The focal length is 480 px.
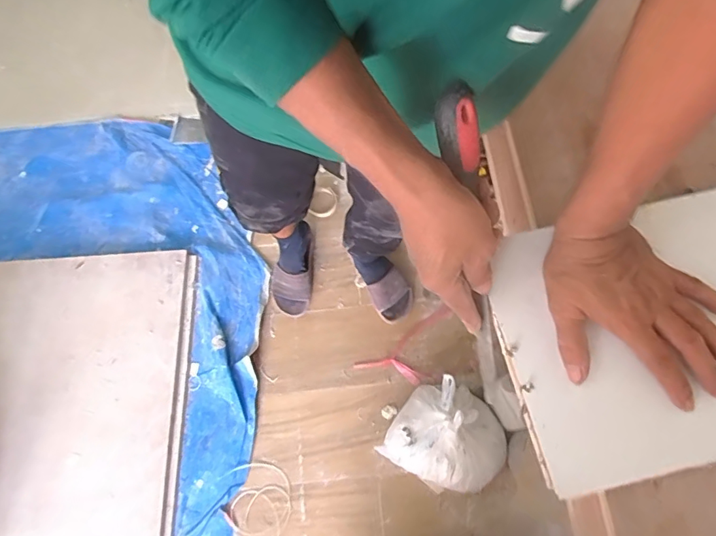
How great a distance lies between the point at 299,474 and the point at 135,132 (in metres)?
1.072

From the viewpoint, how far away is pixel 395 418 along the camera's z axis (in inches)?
44.17

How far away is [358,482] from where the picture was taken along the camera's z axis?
1102 millimetres

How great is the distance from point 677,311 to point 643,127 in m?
0.165

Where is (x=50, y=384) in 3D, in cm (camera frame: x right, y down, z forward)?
(-72.8, 27.7, 117.7)

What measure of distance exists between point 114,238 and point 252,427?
2.073 feet

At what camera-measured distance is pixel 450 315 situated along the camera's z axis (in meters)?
1.199

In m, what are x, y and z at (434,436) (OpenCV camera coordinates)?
(0.163, 0.353, 1.017)

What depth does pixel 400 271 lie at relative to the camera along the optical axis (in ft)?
3.991

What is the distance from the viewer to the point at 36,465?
1.117 meters

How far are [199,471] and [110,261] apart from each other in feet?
1.901

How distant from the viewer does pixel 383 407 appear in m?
1.154

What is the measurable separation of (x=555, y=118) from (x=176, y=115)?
126.5cm

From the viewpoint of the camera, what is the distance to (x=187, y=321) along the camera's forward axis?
1.226m

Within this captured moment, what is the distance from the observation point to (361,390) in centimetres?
117.2

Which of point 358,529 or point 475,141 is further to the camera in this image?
point 358,529

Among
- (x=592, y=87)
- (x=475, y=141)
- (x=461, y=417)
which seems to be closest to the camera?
(x=475, y=141)

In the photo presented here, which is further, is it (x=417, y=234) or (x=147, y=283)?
(x=147, y=283)

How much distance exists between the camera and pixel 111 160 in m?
1.414

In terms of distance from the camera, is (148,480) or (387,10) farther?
(148,480)

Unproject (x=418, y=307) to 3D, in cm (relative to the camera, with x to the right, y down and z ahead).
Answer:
(15.7, 10.0, 121.5)

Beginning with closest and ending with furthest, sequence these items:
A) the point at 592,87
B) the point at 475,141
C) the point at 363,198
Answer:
the point at 475,141 → the point at 592,87 → the point at 363,198

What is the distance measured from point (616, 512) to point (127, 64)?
1.970 meters
